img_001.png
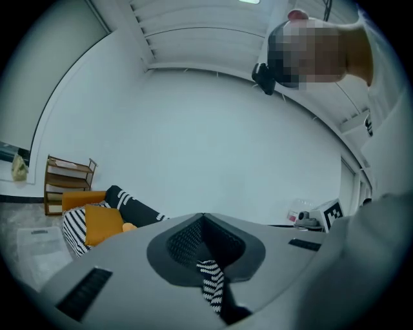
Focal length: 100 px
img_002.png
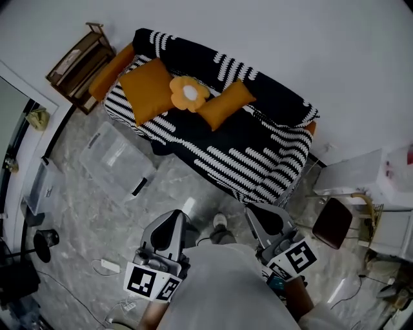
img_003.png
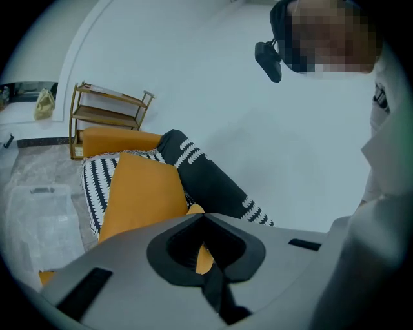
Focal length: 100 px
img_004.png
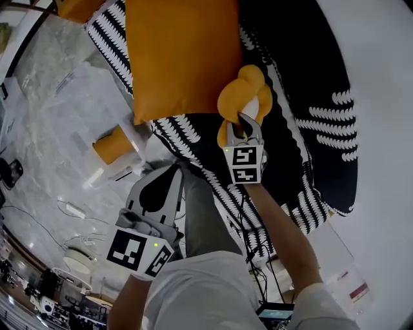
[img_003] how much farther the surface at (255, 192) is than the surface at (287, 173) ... 9.7 centimetres
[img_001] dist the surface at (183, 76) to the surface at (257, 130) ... 149.8 centimetres
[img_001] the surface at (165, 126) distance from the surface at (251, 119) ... 107.8 centimetres
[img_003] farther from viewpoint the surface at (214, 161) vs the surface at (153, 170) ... the surface at (214, 161)
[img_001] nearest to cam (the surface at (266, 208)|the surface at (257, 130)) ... the surface at (266, 208)
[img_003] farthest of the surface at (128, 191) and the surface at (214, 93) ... the surface at (214, 93)
